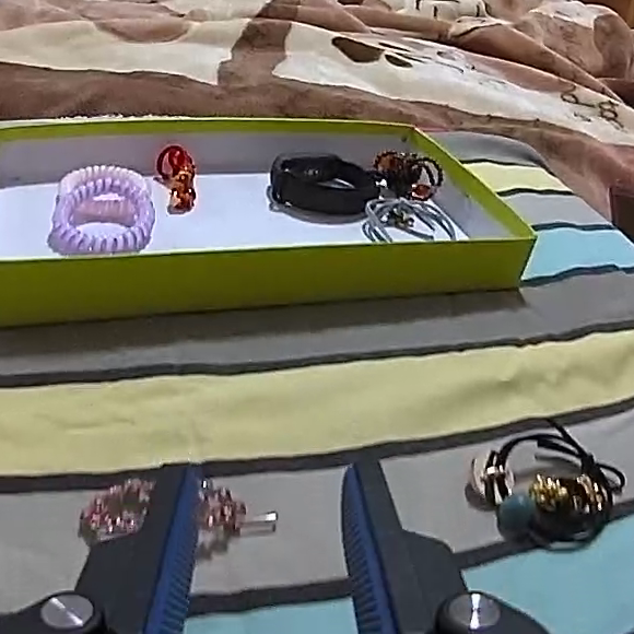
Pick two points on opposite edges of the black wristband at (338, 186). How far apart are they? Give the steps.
Actual span ≈ 6.4 cm
Edge pixels: (270, 178), (379, 191)
Apparent span = √((379 − 270)² + (191 − 178)²) = 110 px
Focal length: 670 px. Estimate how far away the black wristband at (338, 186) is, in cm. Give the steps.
Distance from the camera = focal length × actual span ÷ apparent span = 670 × 6.4 ÷ 110 = 39.0 cm
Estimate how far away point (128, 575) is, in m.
0.087
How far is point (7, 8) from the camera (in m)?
0.895
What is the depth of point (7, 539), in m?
0.190
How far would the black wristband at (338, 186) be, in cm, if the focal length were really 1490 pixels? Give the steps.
Distance from the camera = focal length × actual span ÷ apparent span = 1490 × 6.4 ÷ 110 = 86.7 cm
